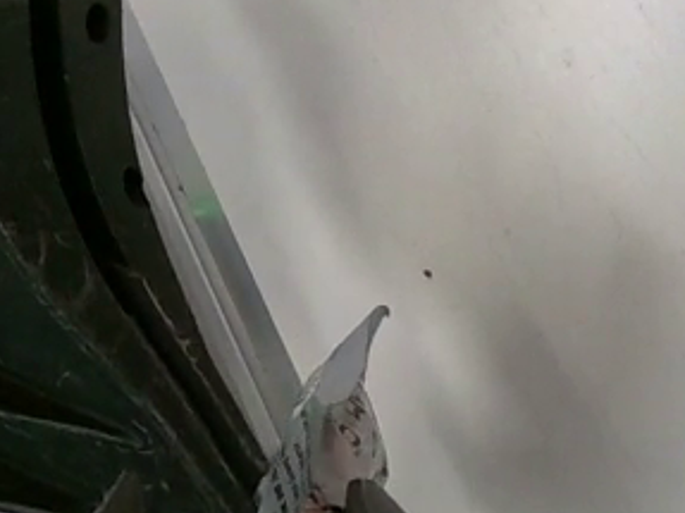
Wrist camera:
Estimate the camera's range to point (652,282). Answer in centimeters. 23.4 cm
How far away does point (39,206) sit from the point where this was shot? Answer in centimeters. 16.8 cm
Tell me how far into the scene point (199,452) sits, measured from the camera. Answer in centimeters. 18.0 cm
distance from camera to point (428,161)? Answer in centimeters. 28.3 cm
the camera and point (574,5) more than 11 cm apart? yes
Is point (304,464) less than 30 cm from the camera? yes
